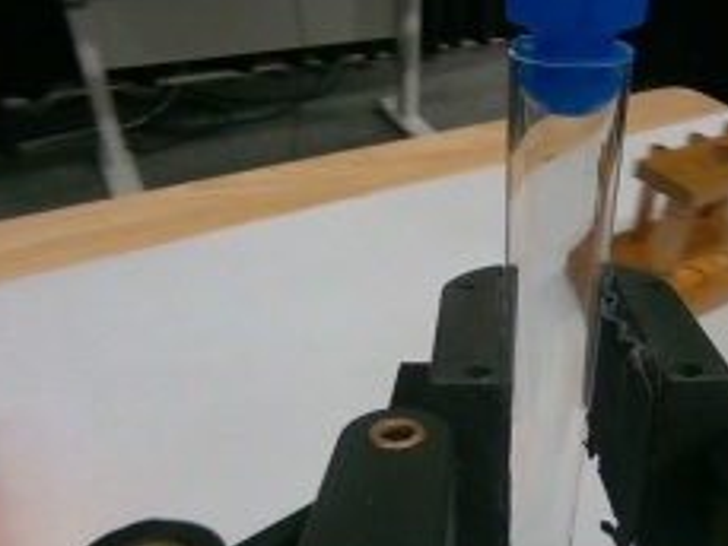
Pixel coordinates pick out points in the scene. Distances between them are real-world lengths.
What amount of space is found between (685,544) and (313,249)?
0.33m

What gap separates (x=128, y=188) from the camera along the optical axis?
65.75 inches

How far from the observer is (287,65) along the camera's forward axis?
2289 mm

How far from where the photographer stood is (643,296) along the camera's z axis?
0.09 m

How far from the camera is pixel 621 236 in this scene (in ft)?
1.23

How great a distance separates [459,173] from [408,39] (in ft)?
4.75

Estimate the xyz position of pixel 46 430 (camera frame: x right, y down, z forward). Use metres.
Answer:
(-0.125, 0.063, 0.298)

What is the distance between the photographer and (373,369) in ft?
1.04

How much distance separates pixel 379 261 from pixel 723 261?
190 millimetres

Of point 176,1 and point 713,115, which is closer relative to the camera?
point 713,115

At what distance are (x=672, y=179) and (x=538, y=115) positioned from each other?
24.9 cm

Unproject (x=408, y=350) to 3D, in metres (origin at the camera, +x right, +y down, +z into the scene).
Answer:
(0.022, 0.037, 0.327)

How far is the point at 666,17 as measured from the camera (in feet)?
4.37

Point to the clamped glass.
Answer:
[551, 315]

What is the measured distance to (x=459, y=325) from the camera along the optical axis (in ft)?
0.29

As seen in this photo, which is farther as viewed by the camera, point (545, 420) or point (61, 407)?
point (61, 407)

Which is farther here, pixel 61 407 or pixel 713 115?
pixel 713 115

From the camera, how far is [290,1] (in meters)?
1.74
